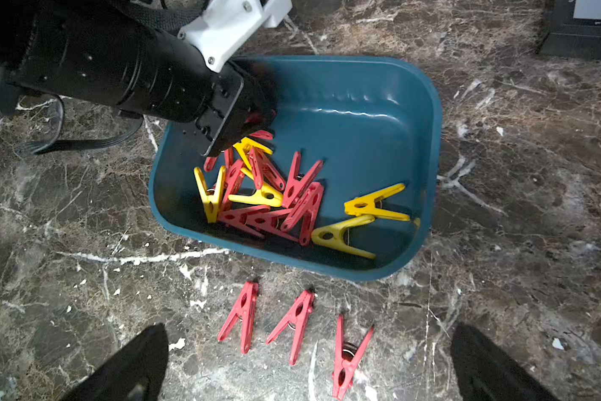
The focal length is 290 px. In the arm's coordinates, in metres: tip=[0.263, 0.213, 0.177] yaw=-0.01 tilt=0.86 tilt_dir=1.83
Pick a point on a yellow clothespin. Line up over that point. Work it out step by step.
Yellow clothespin: pixel (327, 236)
Where the gripper would land: (366, 308)
Offset right in the picture ~ -0.030 m
Offset up in the picture ~ 0.056 m
Picture right, in the arm's axes = (cos(yaw), sin(yaw)) = (cos(-0.01), sin(-0.01)) = (1.000, -0.010)
Picture up, in the arm's axes = (-sin(yaw), cos(yaw)) = (0.010, 1.000)
Move = offset right * picture right + offset up * picture up = -0.030 * (1.000, -0.010) + 0.056 * (0.010, 1.000) = (-0.029, 0.056) m
Goal = tip + move = (0.263, 0.213) + (-0.029, 0.056) = (0.234, 0.269) m
Distance to move = sqrt((-0.029)**2 + 0.056**2) = 0.063 m
Lined up before moving (within 0.02 m)? 0.063 >= 0.02, so no
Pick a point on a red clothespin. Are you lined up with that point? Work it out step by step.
Red clothespin: pixel (296, 317)
Where the gripper would land: (366, 308)
Offset right in the picture ~ -0.059 m
Offset up in the picture ~ -0.008 m
Picture right, in the arm's axes = (cos(yaw), sin(yaw)) = (cos(-0.01), sin(-0.01)) = (1.000, -0.010)
Picture up, in the arm's axes = (-sin(yaw), cos(yaw)) = (0.010, 1.000)
Move = offset right * picture right + offset up * picture up = -0.059 * (1.000, -0.010) + (-0.008) * (0.010, 1.000) = (-0.059, -0.007) m
Goal = tip + move = (0.263, 0.213) + (-0.059, -0.007) = (0.204, 0.206) m
Distance to move = sqrt((-0.059)**2 + (-0.007)**2) = 0.059 m
Lined up (within 0.02 m)? 0.059 >= 0.02, so no
